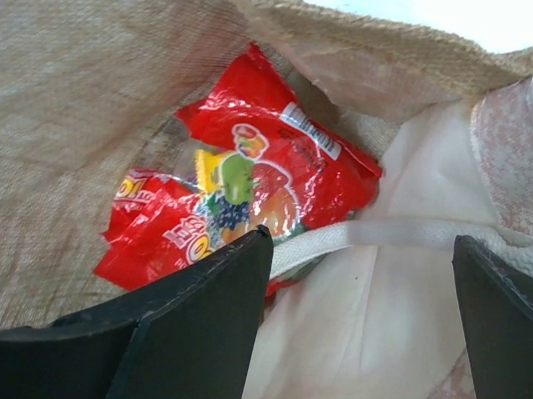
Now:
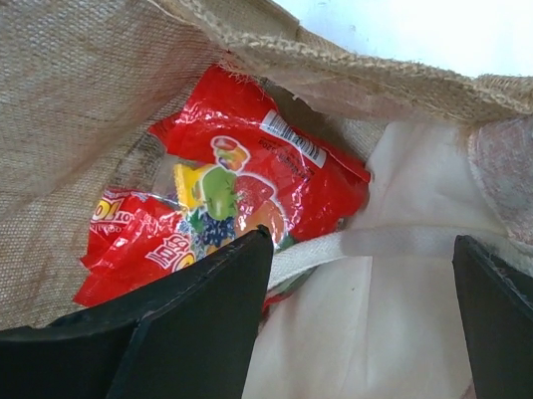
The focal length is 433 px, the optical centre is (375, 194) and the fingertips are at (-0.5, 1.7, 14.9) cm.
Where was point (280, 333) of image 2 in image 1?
[284, 319]
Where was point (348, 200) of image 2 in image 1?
[358, 193]
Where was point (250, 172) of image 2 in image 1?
[267, 160]
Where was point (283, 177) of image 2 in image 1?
[298, 167]
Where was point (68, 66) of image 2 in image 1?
[108, 41]
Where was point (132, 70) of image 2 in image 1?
[164, 50]
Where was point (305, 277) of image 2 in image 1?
[313, 264]
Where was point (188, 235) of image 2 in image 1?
[204, 217]
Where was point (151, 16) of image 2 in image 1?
out of view
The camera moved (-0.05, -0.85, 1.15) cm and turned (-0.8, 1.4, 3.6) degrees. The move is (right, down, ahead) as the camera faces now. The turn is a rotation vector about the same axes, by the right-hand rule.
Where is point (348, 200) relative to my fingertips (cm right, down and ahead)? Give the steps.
Match in image 1: (358, 193)
Lens distortion: small
Without the rotation = (358, 193) rotated by (0.8, -1.4, -3.6) degrees = (347, 188)
Disparity in y = 188 - 200 = -12 px
Pixels from centre = 188 - 194 = -6 px
Depth = (focal length * move down - pixels from centre * move ahead) / disparity = (433 * (-0.85) - (-6) * 1.15) / (-12) = (-368.05 - (-6.9)) / (-12) = -361.15 / (-12) = 30.1 cm
Right of the camera = (x - centre x) * depth / focal length = (348 - 375) * 30.1 / 433 = -1.9 cm
Down from the camera = (y - centre y) * depth / focal length = (200 - 194) * 30.1 / 433 = 0.4 cm
From the fingertips = (right, down, depth) - fingertips = (-1.9, 0.4, 30.1) - (-0.5, 1.7, 14.9) = (-1.4, -1.3, 15.2) cm
Between the fingers? no
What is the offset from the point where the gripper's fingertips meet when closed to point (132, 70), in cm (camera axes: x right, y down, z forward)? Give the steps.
Match in image 1: (164, 50)
Lens distortion: small, but the shift is too small to rely on once the turn is undone
Estimated depth ~ 22.7 cm
Right of the camera ~ -12.9 cm
Down from the camera ~ -6.6 cm
From the fingertips = (right, down, depth) - fingertips = (-12.9, -6.6, 22.7) - (-0.5, 1.7, 14.9) = (-12.4, -8.3, 7.8) cm
Between the fingers? no
